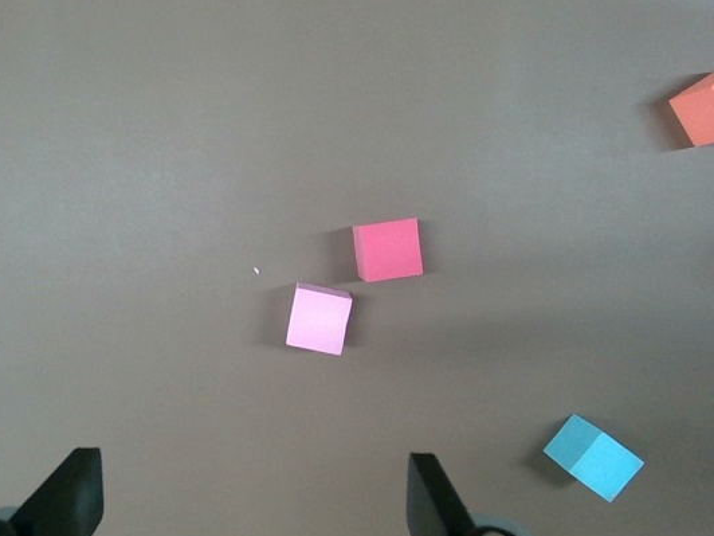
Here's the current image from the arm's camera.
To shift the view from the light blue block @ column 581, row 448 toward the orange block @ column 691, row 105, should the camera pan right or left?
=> right
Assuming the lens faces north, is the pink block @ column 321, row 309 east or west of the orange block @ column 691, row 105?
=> west
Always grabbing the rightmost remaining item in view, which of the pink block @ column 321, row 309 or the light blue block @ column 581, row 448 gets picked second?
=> the pink block
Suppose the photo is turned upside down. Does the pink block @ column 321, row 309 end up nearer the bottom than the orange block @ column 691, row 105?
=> no
